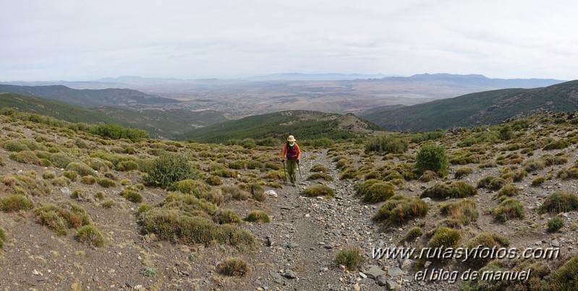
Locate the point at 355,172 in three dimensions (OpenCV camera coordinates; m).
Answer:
(4.98, 2.06, 22.28)

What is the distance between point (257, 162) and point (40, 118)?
30.9 meters

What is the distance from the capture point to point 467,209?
1002cm

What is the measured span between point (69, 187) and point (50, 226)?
3.67 metres

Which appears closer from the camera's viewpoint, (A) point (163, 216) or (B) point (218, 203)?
(A) point (163, 216)

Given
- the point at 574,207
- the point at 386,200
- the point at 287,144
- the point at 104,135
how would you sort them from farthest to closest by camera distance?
the point at 104,135, the point at 287,144, the point at 386,200, the point at 574,207

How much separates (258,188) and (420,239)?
849cm

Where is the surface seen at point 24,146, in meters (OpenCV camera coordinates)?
(-13.22, 0.04, 14.87)

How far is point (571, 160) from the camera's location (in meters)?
15.8

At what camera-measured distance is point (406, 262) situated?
8.52 m

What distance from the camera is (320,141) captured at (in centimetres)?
5506

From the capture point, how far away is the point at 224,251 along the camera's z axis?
9.13 metres

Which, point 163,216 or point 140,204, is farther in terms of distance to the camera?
point 140,204

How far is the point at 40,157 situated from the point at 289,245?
1256cm

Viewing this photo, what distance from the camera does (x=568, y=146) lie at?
20531 millimetres

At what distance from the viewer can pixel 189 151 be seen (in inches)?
1216

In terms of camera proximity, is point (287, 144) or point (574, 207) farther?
point (287, 144)

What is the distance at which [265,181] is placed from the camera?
63.6ft

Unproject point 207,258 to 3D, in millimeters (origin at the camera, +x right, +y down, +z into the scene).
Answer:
(-2358, 3276, 8586)

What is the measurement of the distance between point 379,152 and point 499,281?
1166 inches

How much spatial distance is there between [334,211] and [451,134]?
4622 centimetres

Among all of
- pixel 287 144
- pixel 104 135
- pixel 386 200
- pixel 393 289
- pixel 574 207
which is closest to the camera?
pixel 393 289

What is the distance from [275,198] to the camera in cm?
1583
